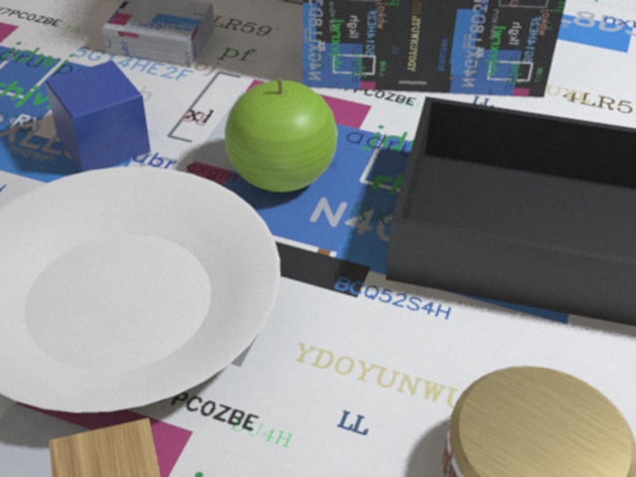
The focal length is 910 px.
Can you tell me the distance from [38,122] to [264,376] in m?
0.273

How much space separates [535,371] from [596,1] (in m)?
0.434

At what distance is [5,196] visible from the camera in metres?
0.576

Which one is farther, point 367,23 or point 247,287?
point 367,23

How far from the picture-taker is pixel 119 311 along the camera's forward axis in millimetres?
503

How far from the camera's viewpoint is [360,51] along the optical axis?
642mm

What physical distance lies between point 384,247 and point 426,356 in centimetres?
8.4

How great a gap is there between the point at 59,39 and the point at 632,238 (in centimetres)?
44.9

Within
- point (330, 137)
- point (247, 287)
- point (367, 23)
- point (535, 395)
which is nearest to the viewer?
point (535, 395)

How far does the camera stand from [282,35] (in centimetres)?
71.6

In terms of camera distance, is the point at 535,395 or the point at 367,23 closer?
the point at 535,395

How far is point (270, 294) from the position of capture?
48.7 centimetres

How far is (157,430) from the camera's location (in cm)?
45.3

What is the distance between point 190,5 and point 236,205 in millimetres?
233

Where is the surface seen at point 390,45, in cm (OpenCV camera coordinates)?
(5.0, -13.5, 63.7)

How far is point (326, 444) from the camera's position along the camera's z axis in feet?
1.472

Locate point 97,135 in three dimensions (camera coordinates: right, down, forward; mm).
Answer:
(-140, -65, 576)

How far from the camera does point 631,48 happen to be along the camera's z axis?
2.331ft

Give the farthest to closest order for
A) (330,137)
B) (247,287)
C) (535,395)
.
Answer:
(330,137) → (247,287) → (535,395)

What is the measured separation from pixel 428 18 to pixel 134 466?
14.67 inches

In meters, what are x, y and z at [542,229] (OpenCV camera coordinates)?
(0.137, -0.006, 0.557)

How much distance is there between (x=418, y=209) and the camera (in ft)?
1.866
